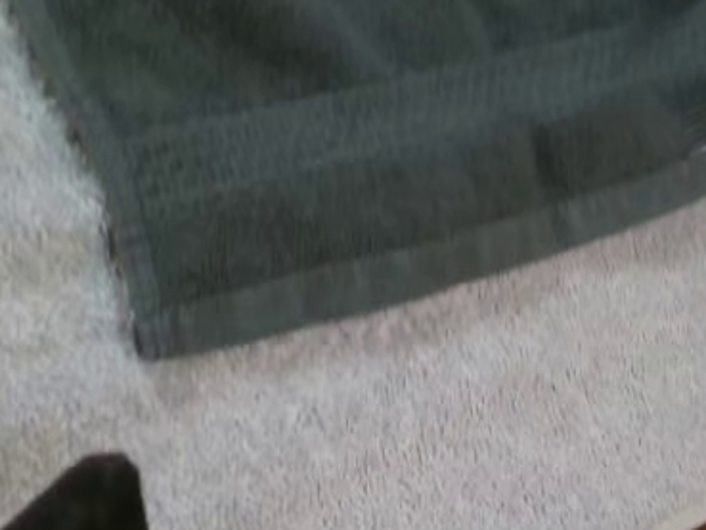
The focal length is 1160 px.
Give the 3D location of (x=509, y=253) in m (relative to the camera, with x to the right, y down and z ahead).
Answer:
(0.050, -0.004, 0.371)

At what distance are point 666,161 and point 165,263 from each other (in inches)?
7.11

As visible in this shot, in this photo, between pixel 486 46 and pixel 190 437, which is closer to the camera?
pixel 190 437

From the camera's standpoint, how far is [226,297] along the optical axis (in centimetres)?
33.1

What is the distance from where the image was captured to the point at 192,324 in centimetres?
32.7

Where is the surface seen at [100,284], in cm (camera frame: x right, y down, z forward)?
(-6.9, 0.5, 32.2)

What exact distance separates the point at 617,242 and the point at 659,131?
45mm

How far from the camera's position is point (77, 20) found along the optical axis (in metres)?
0.329

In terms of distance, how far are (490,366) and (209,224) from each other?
0.099 m

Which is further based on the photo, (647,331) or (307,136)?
(647,331)

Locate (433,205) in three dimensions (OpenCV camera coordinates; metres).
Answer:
(0.025, -0.018, 0.360)

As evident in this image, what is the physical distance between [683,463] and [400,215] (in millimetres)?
128

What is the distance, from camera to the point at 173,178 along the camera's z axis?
332 mm

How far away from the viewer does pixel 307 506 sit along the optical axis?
33.4cm

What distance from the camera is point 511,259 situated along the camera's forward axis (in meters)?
0.371

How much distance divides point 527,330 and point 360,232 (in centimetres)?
6.5

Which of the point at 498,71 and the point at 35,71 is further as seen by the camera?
the point at 498,71

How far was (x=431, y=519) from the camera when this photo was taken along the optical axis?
34.9cm

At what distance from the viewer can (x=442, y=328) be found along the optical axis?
0.359m

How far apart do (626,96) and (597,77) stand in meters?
0.013

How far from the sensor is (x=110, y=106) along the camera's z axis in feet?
1.076
